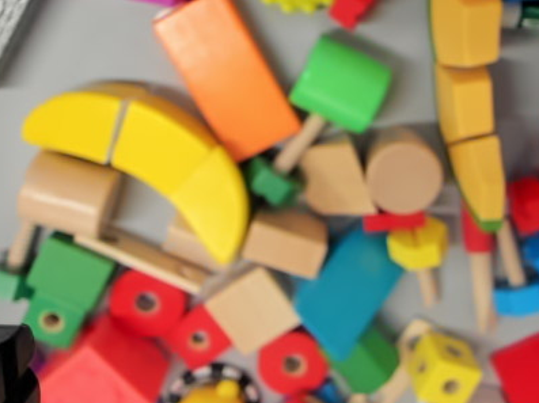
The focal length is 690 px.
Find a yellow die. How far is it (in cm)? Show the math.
Location: (445, 373)
Endpoints: (410, 355), (476, 387)
Span in the image = √((476 − 410)² + (387 − 355)²) = 73 px
True span ≈ 4.5 cm
Depth = focal length × true span ÷ span in the image = 690 × 4.5 ÷ 73 = 42.5 cm
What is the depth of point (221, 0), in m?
0.372
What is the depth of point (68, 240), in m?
0.404
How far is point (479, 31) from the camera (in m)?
0.355
